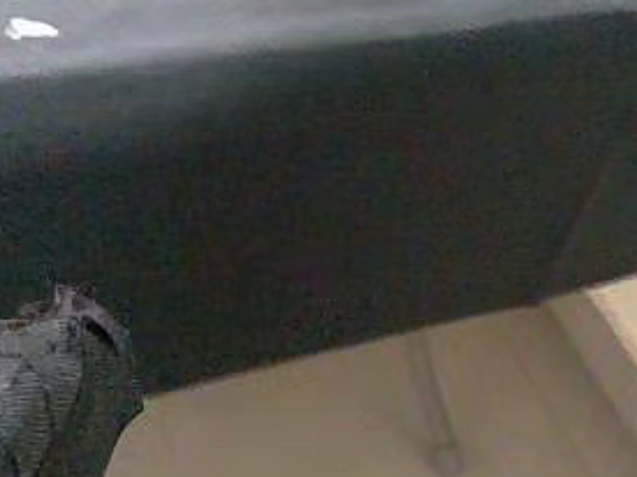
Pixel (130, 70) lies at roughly 189 millimetres from the camera.
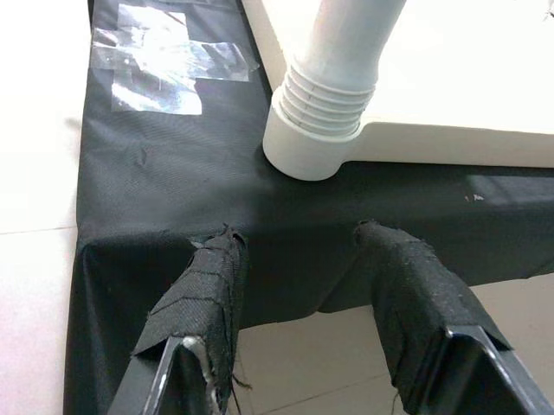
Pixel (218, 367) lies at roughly 68 millimetres from the camera.
